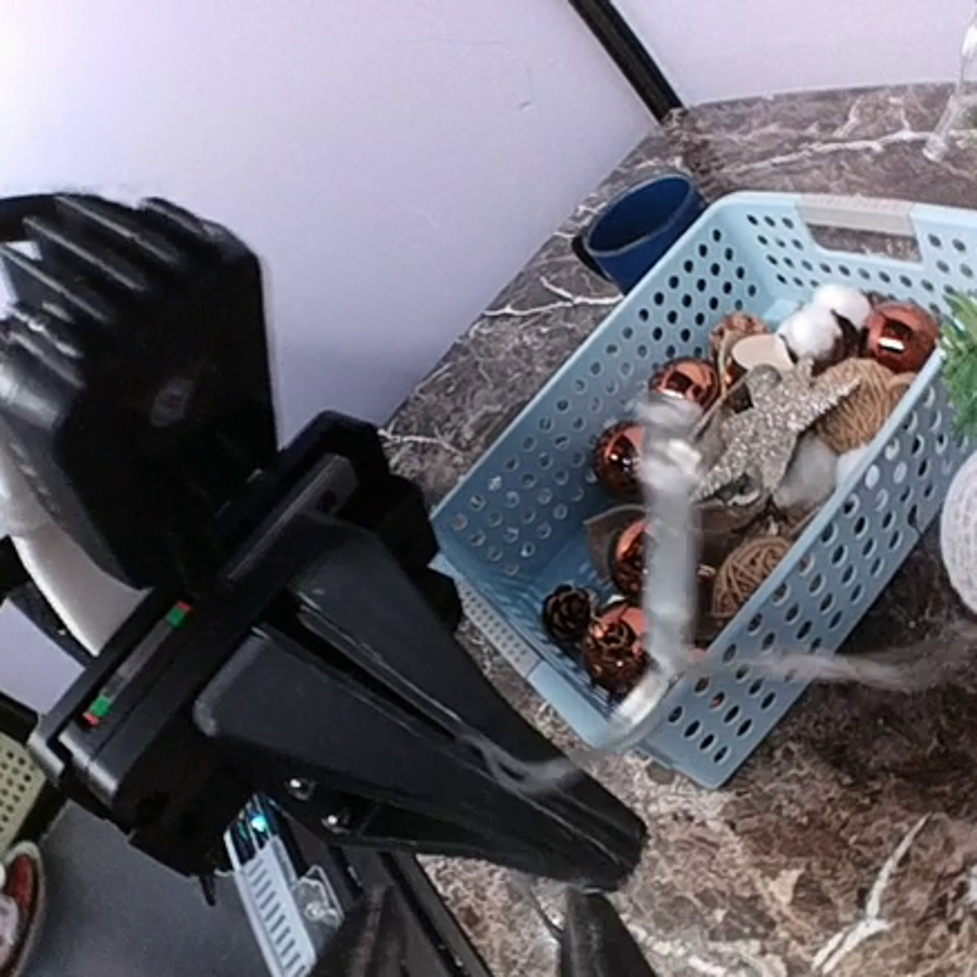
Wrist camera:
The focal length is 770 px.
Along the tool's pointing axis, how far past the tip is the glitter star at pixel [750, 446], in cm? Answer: approximately 25.8 cm
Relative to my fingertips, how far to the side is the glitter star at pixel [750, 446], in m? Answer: 0.123 m to the right
